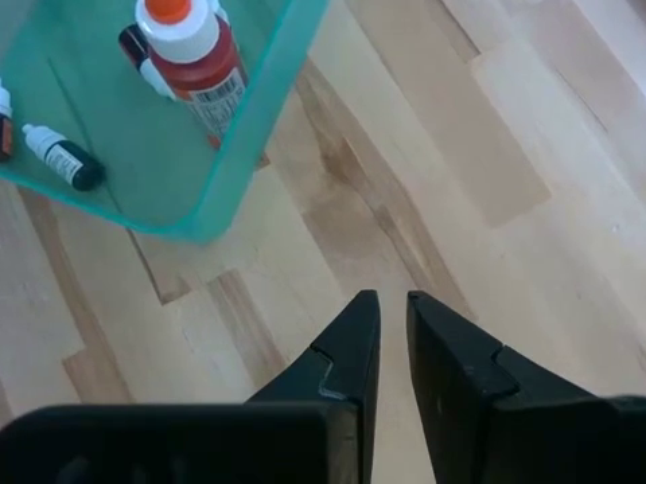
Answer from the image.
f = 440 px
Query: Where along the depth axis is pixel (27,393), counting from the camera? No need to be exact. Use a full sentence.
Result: The depth of pixel (27,393) is 9in.
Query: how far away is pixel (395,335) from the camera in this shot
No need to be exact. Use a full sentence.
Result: The distance from the camera to pixel (395,335) is 9in.
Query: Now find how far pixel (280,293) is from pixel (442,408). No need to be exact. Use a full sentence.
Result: The straight-line distance between pixel (442,408) and pixel (280,293) is 6in.
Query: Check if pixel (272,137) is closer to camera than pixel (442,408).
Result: no
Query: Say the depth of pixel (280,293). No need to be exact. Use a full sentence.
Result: In this image, the depth of pixel (280,293) is roughly 9in.
